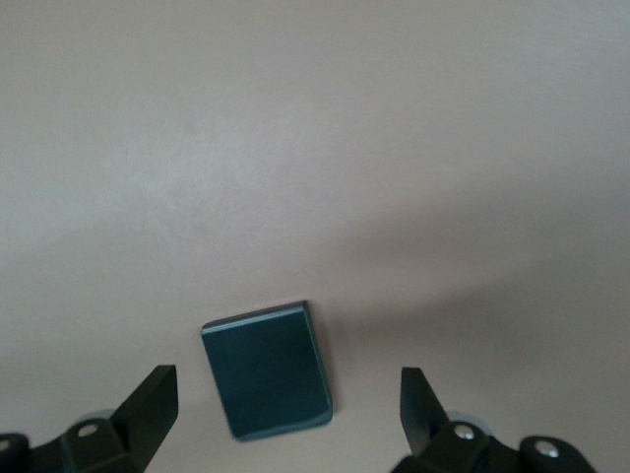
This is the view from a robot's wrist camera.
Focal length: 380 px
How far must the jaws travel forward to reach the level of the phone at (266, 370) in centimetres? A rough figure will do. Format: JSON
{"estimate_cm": 8}

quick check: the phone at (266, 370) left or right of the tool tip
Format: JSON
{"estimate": "left"}

